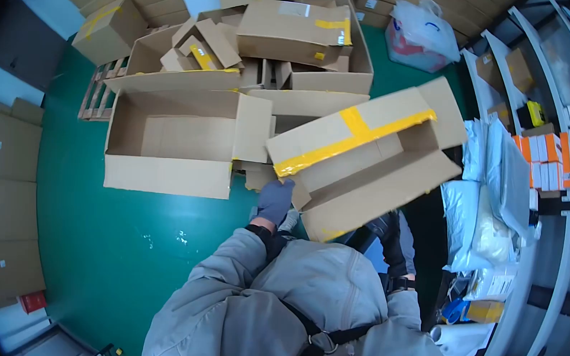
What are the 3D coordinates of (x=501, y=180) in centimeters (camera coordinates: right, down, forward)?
(84.9, 0.3, 55.1)

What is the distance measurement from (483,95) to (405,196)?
1707mm

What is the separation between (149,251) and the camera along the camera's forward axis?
1.447 metres

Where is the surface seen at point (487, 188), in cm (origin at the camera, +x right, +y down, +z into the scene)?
(87.7, 4.2, 65.5)

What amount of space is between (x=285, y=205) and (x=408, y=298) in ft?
1.330

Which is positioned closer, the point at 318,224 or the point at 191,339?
the point at 191,339

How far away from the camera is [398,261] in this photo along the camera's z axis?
48.9 centimetres

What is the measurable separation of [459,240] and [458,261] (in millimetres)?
93

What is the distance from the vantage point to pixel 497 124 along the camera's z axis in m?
0.645

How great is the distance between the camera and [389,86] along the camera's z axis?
1676 mm

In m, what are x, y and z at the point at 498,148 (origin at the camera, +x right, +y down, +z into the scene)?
(0.908, -0.135, 0.606)

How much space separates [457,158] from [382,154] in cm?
37.5

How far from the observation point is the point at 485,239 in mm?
589

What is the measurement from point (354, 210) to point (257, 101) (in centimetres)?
46.9

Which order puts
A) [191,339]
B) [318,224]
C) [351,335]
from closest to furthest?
[191,339] < [351,335] < [318,224]

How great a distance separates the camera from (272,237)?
0.527m

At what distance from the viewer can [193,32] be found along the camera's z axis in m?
0.785

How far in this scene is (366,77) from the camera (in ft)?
3.042

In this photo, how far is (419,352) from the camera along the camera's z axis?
17.3cm

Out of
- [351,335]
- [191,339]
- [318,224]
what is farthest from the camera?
[318,224]

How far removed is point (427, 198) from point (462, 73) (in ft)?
5.243
